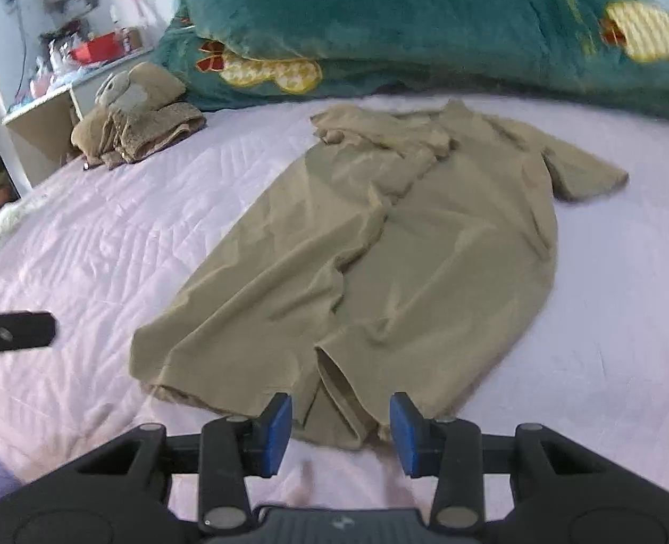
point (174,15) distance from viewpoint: 41.7 inches
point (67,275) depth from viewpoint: 14.9 inches
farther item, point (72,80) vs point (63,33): Point (63,33)
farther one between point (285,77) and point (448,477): Point (285,77)
